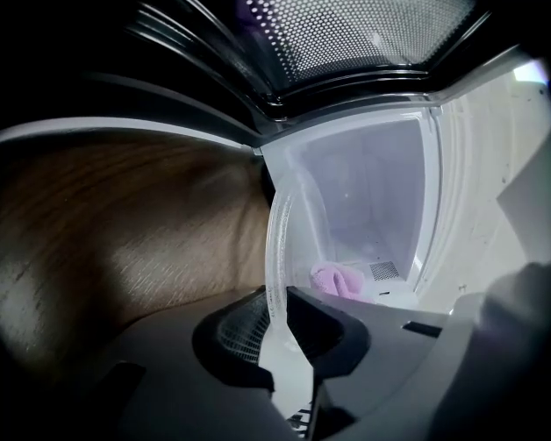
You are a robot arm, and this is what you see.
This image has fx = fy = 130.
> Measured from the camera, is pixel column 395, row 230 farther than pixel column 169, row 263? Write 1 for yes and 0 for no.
1
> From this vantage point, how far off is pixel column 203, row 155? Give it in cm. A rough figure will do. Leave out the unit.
10
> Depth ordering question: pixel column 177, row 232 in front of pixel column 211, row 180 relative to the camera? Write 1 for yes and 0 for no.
1
